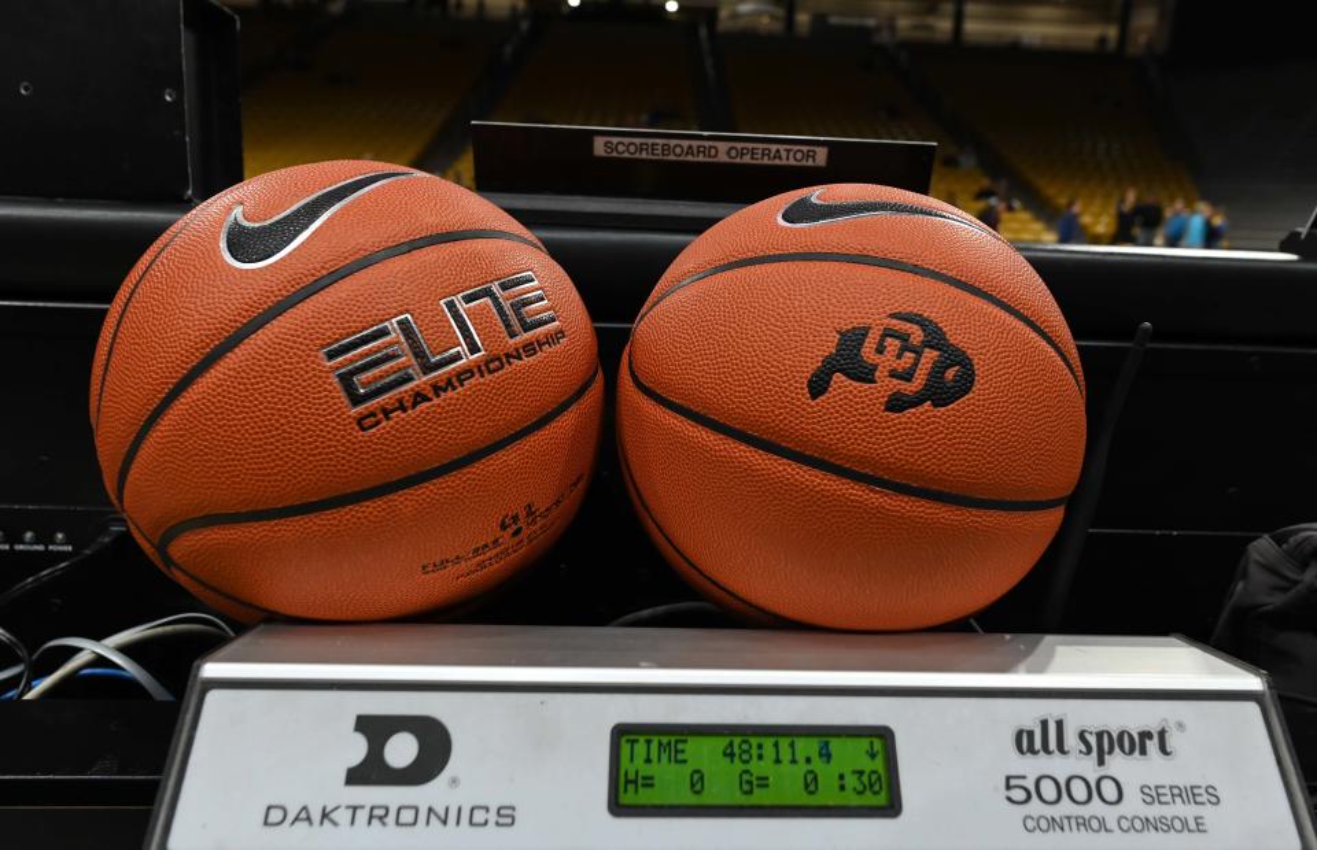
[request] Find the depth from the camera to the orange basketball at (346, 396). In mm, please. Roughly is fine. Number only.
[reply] 445
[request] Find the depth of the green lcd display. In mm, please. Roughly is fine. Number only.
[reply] 415
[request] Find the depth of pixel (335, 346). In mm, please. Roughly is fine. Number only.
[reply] 447
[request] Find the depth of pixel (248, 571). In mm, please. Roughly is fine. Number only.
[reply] 467
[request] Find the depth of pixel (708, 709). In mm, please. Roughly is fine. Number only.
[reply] 426
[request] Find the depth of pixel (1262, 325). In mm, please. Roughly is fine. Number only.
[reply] 628
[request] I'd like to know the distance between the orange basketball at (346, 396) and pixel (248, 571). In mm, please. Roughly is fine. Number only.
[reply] 99
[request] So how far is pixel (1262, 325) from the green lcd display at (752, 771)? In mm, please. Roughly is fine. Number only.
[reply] 452
